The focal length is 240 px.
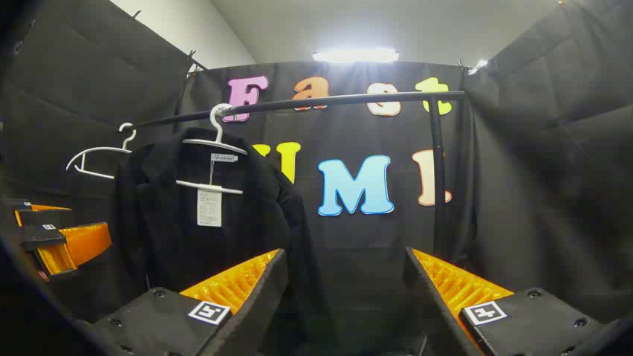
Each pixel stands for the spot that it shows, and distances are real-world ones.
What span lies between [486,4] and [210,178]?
270.1 cm

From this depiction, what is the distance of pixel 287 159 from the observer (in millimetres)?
1188

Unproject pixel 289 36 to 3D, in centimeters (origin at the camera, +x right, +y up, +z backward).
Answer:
(-37.7, 185.3, -232.0)

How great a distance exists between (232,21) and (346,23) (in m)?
1.321

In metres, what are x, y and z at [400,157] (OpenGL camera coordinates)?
(0.393, 0.103, -1.072)

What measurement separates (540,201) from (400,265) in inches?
25.84

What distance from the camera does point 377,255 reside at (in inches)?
38.48

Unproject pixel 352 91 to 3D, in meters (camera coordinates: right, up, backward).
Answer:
(0.193, 0.541, -1.232)

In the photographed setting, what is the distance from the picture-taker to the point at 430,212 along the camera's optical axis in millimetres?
974

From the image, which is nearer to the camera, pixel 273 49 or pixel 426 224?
pixel 426 224

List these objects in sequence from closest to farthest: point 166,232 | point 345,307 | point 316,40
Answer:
point 166,232
point 345,307
point 316,40

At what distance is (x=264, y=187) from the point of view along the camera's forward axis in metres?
0.470

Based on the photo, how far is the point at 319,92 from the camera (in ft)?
4.139

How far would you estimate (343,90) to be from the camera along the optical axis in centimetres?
124.4

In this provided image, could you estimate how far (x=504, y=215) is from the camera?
2.404 feet

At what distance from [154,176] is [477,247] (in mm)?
1158

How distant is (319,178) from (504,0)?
2528 millimetres

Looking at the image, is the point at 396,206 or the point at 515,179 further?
the point at 396,206

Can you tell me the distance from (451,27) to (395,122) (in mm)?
1881

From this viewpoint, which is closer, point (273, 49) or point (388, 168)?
point (388, 168)

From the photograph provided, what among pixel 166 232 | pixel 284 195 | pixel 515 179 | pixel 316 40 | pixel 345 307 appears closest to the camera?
pixel 166 232

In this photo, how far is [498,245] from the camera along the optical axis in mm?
728

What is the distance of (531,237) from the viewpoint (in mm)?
580
